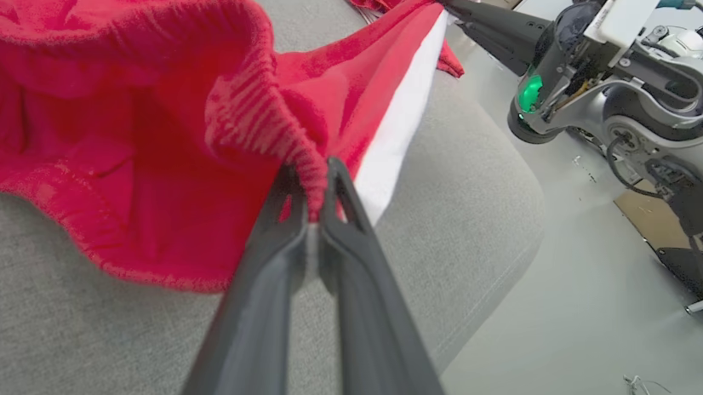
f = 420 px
[INFO] viewer distance to pixel column 402, row 334: 67 mm.
[INFO] pixel column 415, row 281 z distance from camera: 303 mm.
[INFO] closest to lens, pixel column 89, row 141 or pixel column 34, row 373: Pixel column 34, row 373.
[INFO] 3D distance between pixel column 34, row 373 and pixel column 561, row 357: 1352 mm.
